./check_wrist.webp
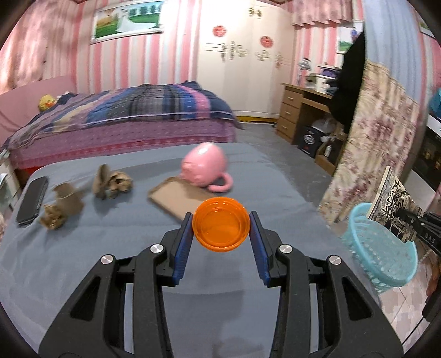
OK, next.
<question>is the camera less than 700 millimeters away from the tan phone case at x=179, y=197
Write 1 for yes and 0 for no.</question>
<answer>1</answer>
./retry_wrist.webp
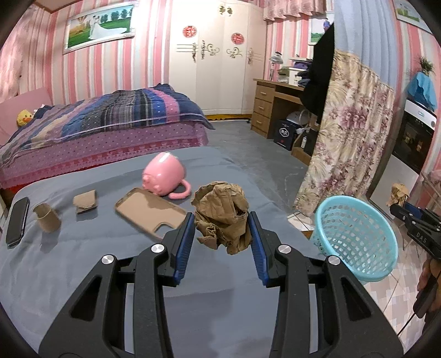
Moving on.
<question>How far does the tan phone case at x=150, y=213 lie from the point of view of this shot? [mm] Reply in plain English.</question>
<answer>Depth: 290 millimeters.</answer>
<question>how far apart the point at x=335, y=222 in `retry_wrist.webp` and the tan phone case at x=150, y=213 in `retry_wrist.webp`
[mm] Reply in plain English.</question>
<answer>It comes to 464 millimeters.</answer>
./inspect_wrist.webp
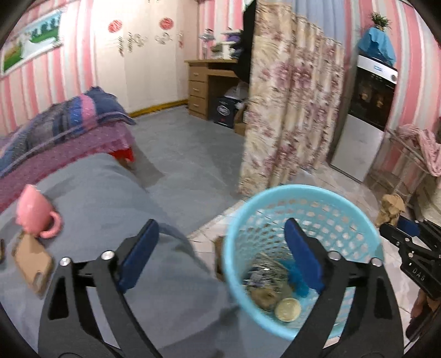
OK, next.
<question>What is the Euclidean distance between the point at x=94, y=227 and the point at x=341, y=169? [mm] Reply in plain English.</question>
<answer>They're about 1590 millimeters apart.</answer>
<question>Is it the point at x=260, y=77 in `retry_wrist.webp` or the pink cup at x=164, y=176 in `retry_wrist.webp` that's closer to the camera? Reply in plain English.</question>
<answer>The pink cup at x=164, y=176 in `retry_wrist.webp` is closest.</answer>
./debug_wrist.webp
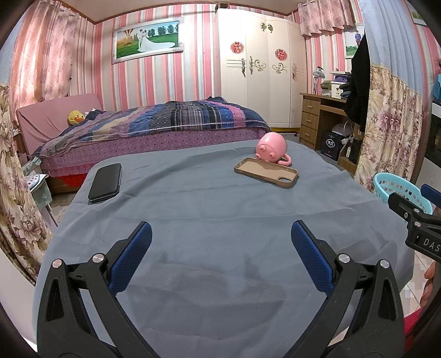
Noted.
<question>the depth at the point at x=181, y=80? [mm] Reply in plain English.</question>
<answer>About 2624 millimeters from the camera.</answer>
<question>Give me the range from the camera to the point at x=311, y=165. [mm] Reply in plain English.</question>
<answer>The point at x=311, y=165 sits about 423 millimeters away.</answer>
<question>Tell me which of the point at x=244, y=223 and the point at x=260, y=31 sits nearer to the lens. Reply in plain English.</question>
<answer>The point at x=244, y=223 is closer.</answer>
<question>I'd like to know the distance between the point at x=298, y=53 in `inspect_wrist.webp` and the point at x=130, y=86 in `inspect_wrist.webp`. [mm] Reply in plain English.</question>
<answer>I get 2149 millimeters.</answer>
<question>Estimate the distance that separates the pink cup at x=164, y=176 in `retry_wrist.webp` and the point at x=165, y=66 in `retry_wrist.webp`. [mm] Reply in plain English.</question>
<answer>About 2847 millimeters.</answer>
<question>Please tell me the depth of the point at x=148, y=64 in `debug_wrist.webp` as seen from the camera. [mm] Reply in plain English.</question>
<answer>About 2340 millimeters.</answer>
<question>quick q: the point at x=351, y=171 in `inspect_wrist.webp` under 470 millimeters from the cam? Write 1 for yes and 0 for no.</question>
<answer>0</answer>
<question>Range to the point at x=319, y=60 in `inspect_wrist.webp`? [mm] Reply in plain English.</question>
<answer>I'd say 581 millimeters.</answer>
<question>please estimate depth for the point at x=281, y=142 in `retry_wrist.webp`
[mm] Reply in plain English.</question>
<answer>About 1910 millimeters.</answer>
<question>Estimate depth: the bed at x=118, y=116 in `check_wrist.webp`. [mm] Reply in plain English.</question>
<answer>The bed at x=118, y=116 in `check_wrist.webp` sits about 879 millimeters away.</answer>
